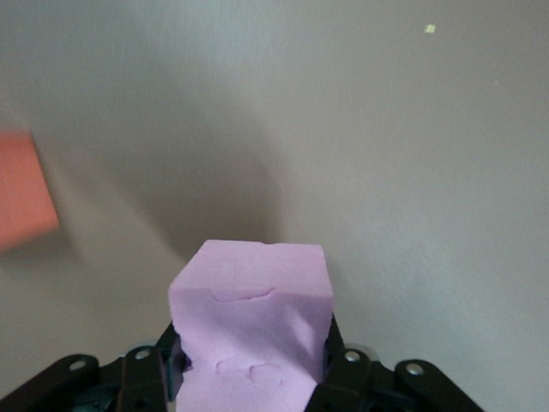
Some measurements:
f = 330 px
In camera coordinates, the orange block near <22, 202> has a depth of 0.203 meters.
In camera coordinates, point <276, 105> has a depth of 0.212 meters.
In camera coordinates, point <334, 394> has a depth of 0.089 meters.
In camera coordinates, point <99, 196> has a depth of 0.228 meters.
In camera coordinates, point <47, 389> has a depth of 0.096 meters.
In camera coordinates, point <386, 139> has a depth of 0.216 meters.
